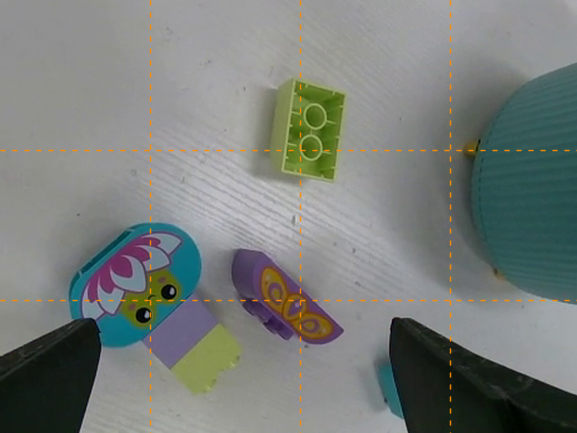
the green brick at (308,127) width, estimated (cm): 3.5
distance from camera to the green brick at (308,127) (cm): 25.1
